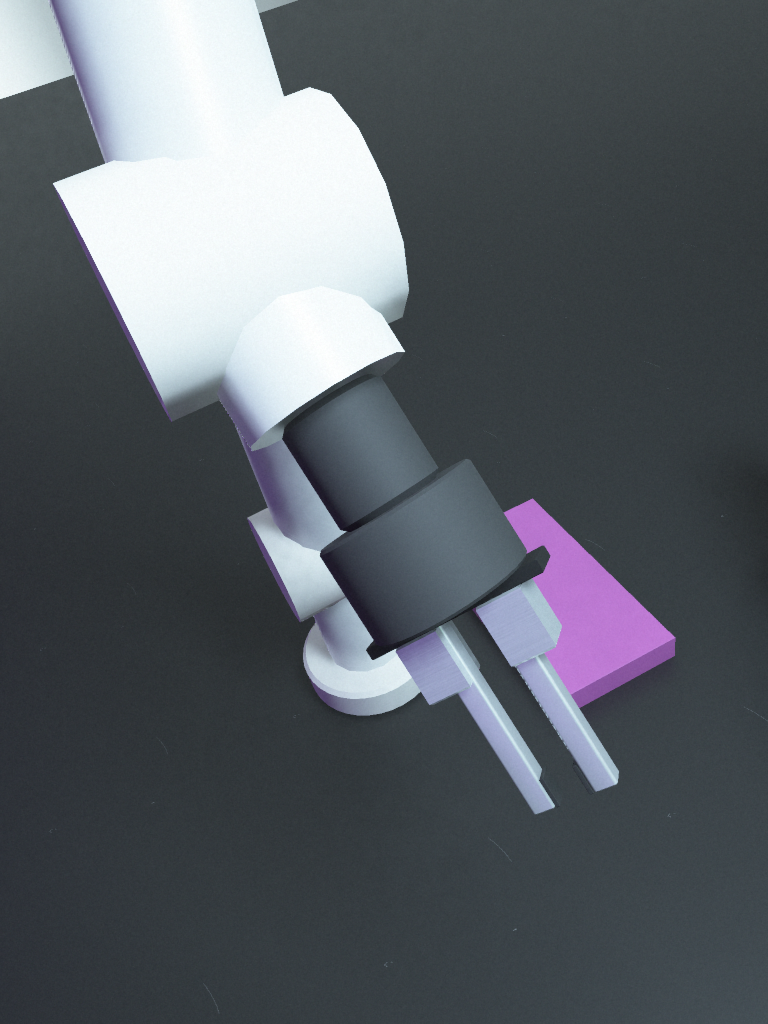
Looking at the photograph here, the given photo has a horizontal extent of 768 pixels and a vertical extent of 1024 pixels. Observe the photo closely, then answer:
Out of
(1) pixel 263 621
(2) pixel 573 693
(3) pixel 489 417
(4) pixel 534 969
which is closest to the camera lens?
(4) pixel 534 969

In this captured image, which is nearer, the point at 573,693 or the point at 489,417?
the point at 573,693

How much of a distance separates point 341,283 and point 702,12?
2529 mm

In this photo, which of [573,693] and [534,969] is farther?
[573,693]

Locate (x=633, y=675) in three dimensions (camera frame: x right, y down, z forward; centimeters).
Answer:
(22.4, 14.6, 71.2)

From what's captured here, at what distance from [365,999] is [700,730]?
338mm

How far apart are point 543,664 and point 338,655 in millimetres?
433

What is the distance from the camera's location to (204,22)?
0.28 m

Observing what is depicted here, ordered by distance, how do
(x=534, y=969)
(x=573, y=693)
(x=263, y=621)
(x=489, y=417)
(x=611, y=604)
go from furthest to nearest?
(x=489, y=417)
(x=263, y=621)
(x=611, y=604)
(x=573, y=693)
(x=534, y=969)

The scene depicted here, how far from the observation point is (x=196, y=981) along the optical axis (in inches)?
23.85

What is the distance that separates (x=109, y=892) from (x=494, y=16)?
302.1cm

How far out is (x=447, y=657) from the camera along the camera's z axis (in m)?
0.33

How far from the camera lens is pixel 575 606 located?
29.73 inches

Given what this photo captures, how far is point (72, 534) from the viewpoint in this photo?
106.8 centimetres

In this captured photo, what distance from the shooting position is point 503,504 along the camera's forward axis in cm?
92.4

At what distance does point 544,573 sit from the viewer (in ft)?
2.61

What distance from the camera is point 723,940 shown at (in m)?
0.55

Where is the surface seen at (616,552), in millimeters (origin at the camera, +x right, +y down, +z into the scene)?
(243, 42, 831)

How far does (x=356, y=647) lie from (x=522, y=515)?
0.26m

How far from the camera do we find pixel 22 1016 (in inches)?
24.22

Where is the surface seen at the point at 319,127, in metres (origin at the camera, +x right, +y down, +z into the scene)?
(-0.024, -0.142, 0.294)

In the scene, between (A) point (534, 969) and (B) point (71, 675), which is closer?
(A) point (534, 969)

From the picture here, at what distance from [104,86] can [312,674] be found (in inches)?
22.10
